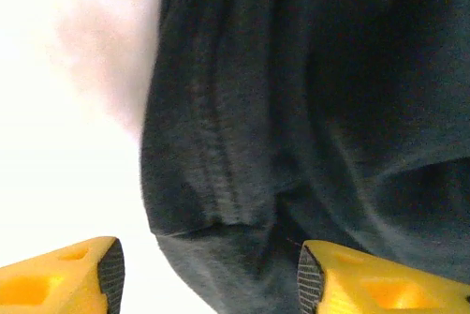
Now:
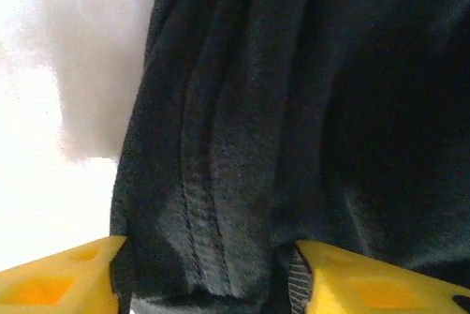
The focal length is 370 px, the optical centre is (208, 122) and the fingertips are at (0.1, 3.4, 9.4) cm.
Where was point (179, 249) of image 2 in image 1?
[197, 185]
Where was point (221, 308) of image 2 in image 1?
[235, 236]
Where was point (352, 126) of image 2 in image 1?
[328, 67]
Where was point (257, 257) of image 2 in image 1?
[262, 180]
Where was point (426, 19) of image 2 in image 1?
out of view
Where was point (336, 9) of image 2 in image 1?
out of view
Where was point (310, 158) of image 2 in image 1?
[298, 96]
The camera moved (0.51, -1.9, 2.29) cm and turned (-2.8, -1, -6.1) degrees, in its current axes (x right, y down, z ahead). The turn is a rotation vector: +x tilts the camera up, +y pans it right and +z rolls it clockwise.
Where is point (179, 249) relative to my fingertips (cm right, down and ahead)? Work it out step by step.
Same point in image 1: (197, 185)
Lens distortion: small
With the camera's turn undone = (197, 185) rotated by (2.8, 1, 6.1) degrees = (198, 165)
Parallax in y = 165 - 249 = -84 px
Pixels from centre = 165 - 122 = 43 px
Depth = (focal length * move down - pixels from centre * move ahead) / parallax = (370 * (-1.9) - 43 * 2.29) / (-84) = (-703 - 98.47) / (-84) = -801.47 / (-84) = 9.5 cm
Right of the camera = (x - centre x) * depth / focal length = (179 - 208) * 9.5 / 370 = -0.7 cm
Down from the camera = (y - centre y) * depth / focal length = (249 - 122) * 9.5 / 370 = 3.3 cm
From the fingertips = (right, down, depth) - fingertips = (-0.7, 3.3, 9.5) - (0.1, 3.4, 9.4) = (-0.8, -0.1, 0.1) cm
Between the fingers? yes
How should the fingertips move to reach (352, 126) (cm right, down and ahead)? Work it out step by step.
Same point in image 1: (328, 67)
Lens distortion: small
With the camera's turn undone = (328, 67) rotated by (2.8, 1, 6.1) degrees = (342, 62)
Parallax in y = 62 - 126 = -64 px
Pixels from centre = 62 - 122 = -60 px
Depth = (focal length * move down - pixels from centre * move ahead) / parallax = (370 * (-1.9) - (-60) * 2.29) / (-64) = (-703 - (-137.4)) / (-64) = -565.6 / (-64) = 8.8 cm
Right of the camera = (x - centre x) * depth / focal length = (352 - 208) * 8.8 / 370 = 3.4 cm
Down from the camera = (y - centre y) * depth / focal length = (126 - 122) * 8.8 / 370 = 0.1 cm
From the fingertips = (right, down, depth) - fingertips = (3.4, 0.1, 8.8) - (0.1, 3.4, 9.4) = (3.3, -3.3, -0.6) cm
Between the fingers? no
